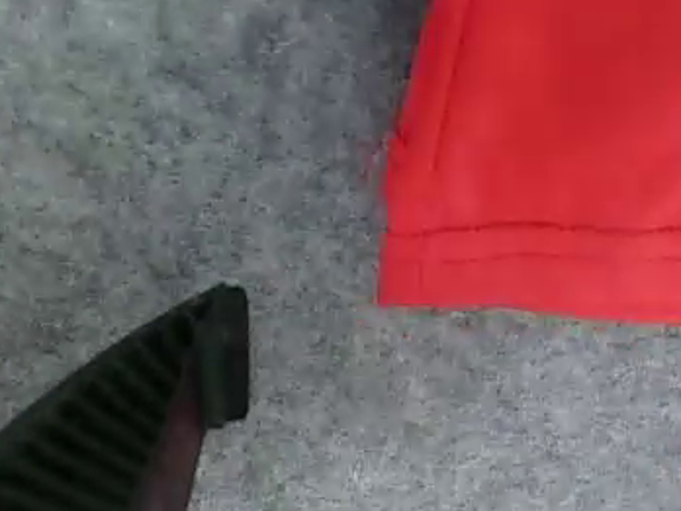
Estimate how far the spot at pixel (x=128, y=294) lies from the red shirt at (x=668, y=53) in the physical scene. Use metres. Roughly is fine. Number only.
0.12
Let me know the depth of the red shirt at (x=668, y=53). Use metres. Roughly is fine. Number only.
0.16
Depth of the spot at pixel (x=646, y=218) from the viewer? Use metres. Roughly is fine. Number only.
0.18
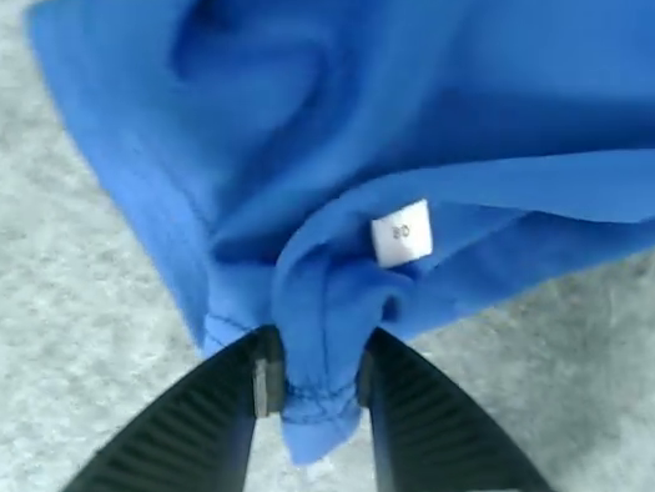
Estimate how far the spot at pixel (x=250, y=46) lies from the spot at pixel (x=594, y=461) in the physical scene. Use metres. Roughly is fine. Number only.
0.21
Let me know the depth of the spot at pixel (x=578, y=436). Use metres. Roughly is fine. Number only.
0.23
Depth of the spot at pixel (x=386, y=416) from the viewer? Use metres. Roughly is fine. Number only.
0.10
